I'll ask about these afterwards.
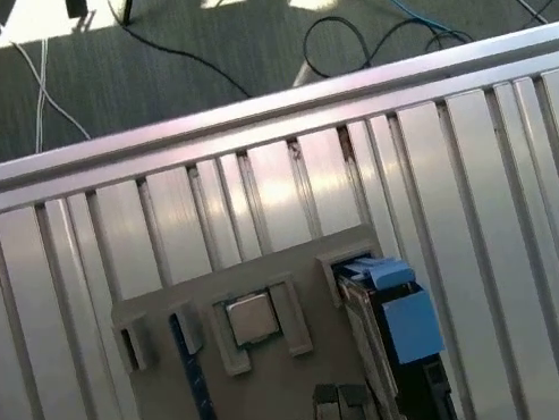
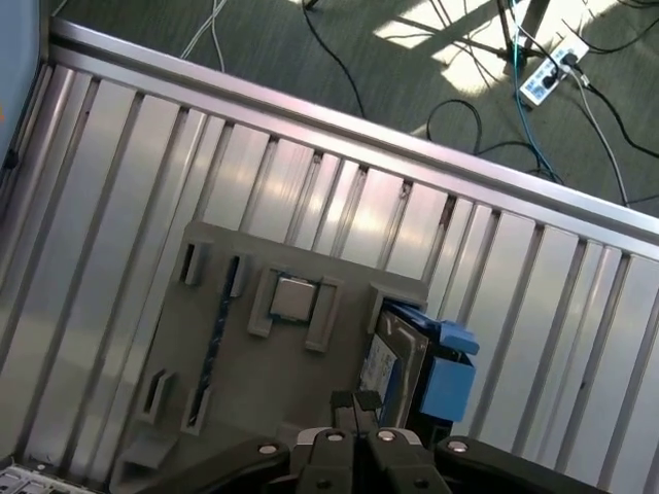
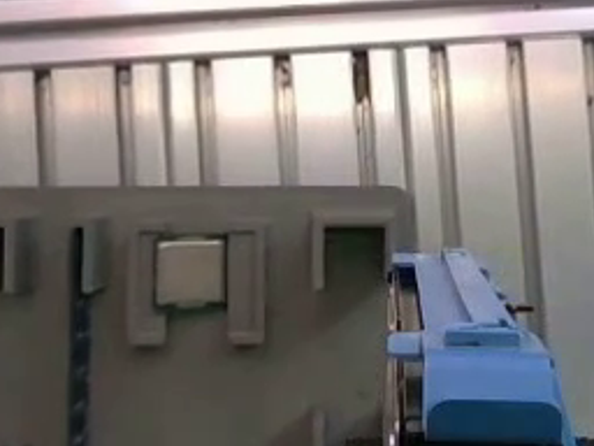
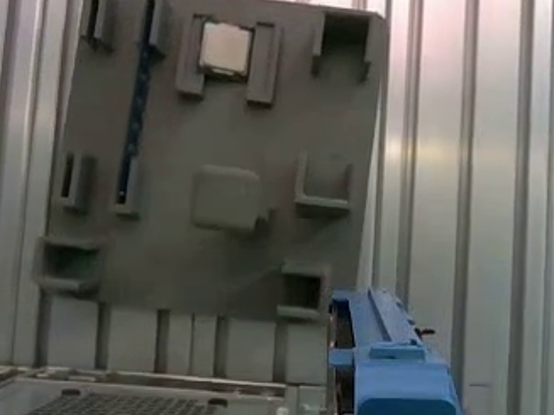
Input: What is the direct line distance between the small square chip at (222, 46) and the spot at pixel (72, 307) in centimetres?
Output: 20.1 cm
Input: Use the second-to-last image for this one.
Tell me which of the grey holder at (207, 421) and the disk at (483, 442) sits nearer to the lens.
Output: the disk
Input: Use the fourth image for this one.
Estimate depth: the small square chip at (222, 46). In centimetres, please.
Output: 45.4 cm
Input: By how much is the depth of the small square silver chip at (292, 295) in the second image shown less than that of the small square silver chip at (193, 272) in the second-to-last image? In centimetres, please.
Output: 13.1 cm
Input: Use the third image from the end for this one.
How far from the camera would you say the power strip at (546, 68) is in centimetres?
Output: 118.1 cm
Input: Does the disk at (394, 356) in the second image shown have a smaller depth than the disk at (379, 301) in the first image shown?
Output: no
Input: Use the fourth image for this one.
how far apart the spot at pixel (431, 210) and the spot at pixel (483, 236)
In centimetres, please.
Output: 4.0 cm
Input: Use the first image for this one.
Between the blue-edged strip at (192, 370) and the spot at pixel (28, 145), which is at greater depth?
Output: the spot at pixel (28, 145)
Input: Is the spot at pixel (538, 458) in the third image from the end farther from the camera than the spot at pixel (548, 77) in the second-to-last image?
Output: no
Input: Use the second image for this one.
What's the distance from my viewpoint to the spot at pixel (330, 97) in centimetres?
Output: 119.6 cm
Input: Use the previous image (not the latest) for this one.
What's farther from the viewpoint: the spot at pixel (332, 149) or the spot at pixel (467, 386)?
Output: the spot at pixel (332, 149)
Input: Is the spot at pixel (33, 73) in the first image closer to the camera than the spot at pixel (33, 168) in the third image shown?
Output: no
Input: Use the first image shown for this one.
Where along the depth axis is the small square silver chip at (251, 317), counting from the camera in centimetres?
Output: 32.4 cm
